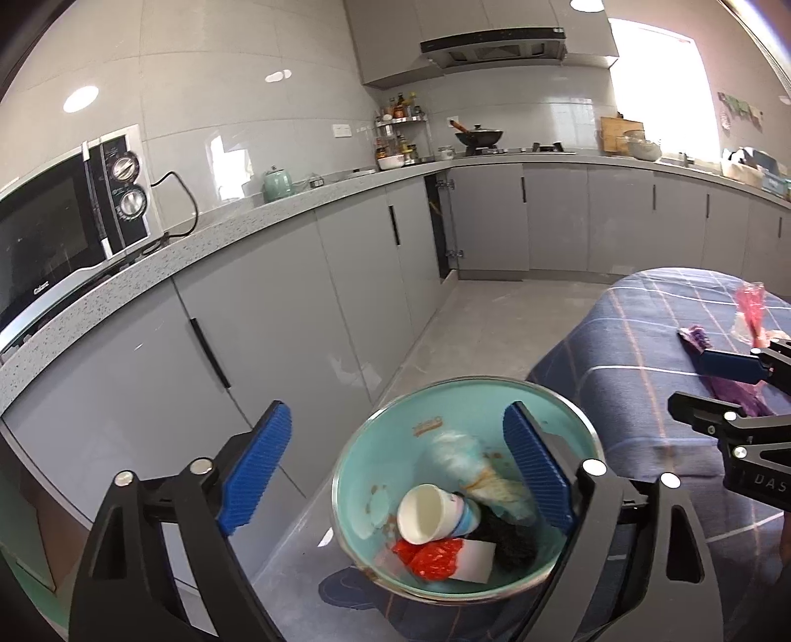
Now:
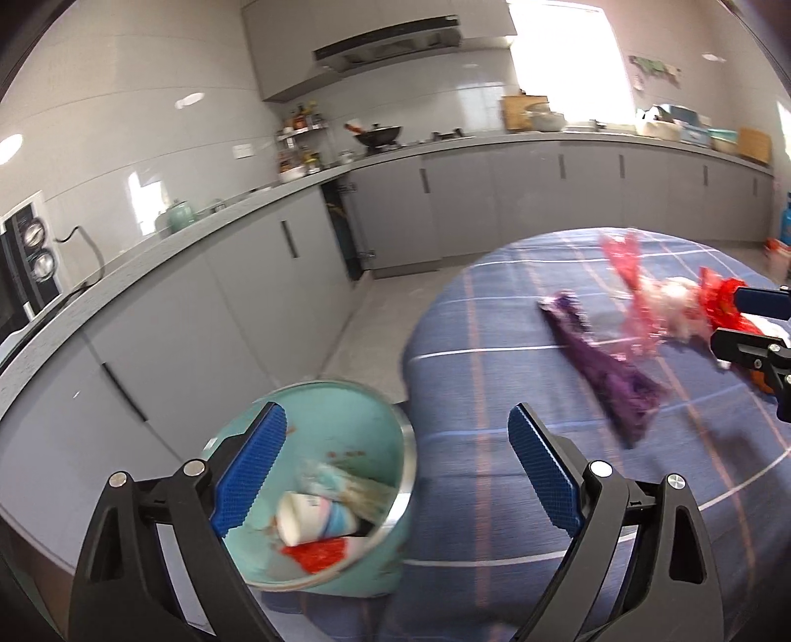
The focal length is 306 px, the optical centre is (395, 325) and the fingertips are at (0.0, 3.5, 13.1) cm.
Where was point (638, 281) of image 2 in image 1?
[759, 329]
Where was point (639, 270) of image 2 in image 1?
[760, 319]
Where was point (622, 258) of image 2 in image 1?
[751, 307]
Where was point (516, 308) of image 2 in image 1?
[662, 335]
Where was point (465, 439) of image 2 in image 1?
[656, 444]
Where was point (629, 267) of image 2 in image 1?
[755, 316]
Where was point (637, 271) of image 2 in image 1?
[759, 320]
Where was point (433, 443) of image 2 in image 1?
[632, 446]
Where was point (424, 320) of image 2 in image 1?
[588, 332]
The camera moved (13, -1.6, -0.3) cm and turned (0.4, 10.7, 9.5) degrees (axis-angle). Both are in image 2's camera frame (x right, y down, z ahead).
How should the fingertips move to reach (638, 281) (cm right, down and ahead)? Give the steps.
Same point in image 1: (759, 329)
Lens distortion: too large to triangulate
Depth: about 20.5 cm
Right of the camera: about 21.5 cm
Down from the camera: about -3.9 cm
From the fingertips = (right, down, depth) - fingertips = (21.5, -3.9, 20.5) - (0.0, 3.5, 13.1) = (21.5, -7.4, 7.4) cm
Would the fingertips close on that exact spot? no
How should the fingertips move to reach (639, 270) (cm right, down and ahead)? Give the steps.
Same point in image 1: (760, 319)
Lens distortion: too large to triangulate
Depth: about 20.6 cm
Right of the camera: about 21.9 cm
Down from the camera: about -4.9 cm
From the fingertips = (right, down, depth) - fingertips = (21.9, -4.9, 20.6) - (0.0, 3.5, 13.1) = (21.9, -8.4, 7.5) cm
Would the fingertips close on that exact spot? no
